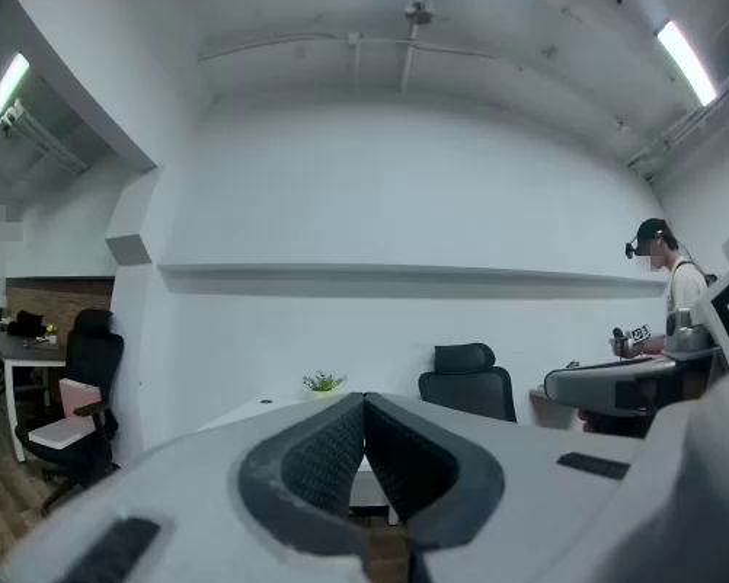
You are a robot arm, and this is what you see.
What's the camera's distance to the point at (283, 314)? Answer in a sentence.
I'd estimate 1.22 m.
What's the camera's distance to the point at (336, 135)? Answer in a sentence.
I'd estimate 1.33 m.
What's the camera's distance to the point at (397, 202)? Answer in a sentence.
I'd estimate 1.22 m.
What's the camera's distance to the point at (435, 244)? Answer in a sentence.
I'd estimate 1.17 m.
What's the camera's distance to the point at (422, 330)? Answer in a sentence.
I'd estimate 1.23 m.
What's the camera's distance to the point at (499, 371)? Answer in a sentence.
I'd estimate 1.07 m.
How much distance lies between the point at (445, 419) and the point at (283, 314), point to point? Tell me briefly.
Around 1.25 m.
depth of the point at (445, 419)
Tell me briefly.
Somewhere near 0.08 m.
